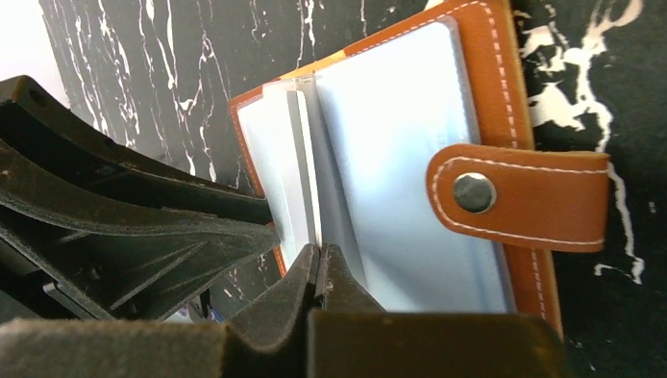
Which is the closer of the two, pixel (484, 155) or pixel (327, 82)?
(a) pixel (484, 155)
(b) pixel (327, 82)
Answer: a
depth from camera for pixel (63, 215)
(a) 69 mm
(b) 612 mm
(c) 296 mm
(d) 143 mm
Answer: d
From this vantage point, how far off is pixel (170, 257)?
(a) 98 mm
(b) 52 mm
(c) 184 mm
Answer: c
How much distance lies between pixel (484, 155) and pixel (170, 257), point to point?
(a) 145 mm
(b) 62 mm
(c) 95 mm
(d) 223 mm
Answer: a
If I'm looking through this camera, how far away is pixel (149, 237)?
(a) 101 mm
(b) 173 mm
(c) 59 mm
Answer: b
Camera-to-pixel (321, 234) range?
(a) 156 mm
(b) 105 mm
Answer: a
